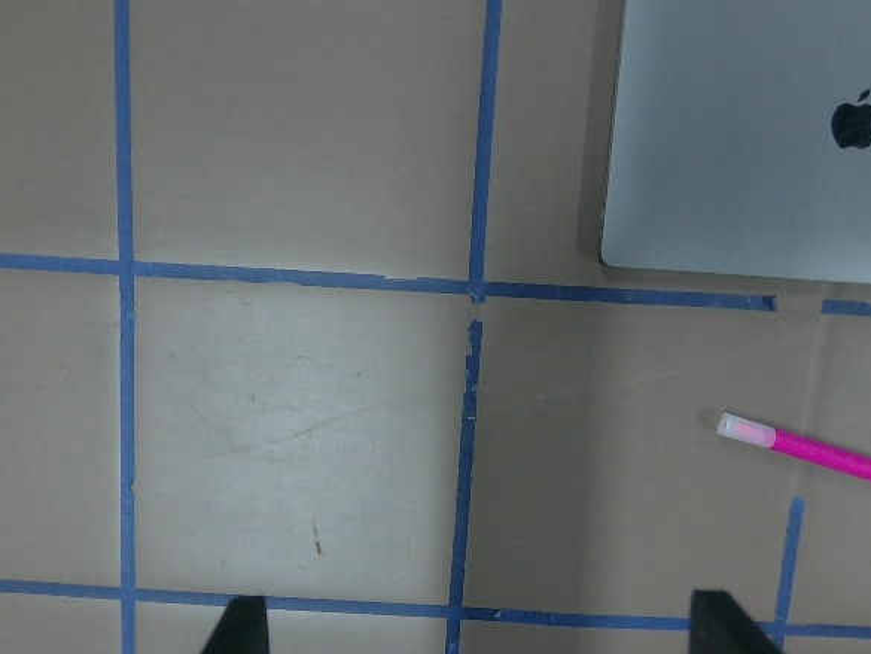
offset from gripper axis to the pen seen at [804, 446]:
Right: 251 millimetres and down: 38 millimetres
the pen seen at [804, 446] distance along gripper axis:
317 millimetres
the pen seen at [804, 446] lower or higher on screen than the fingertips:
Higher
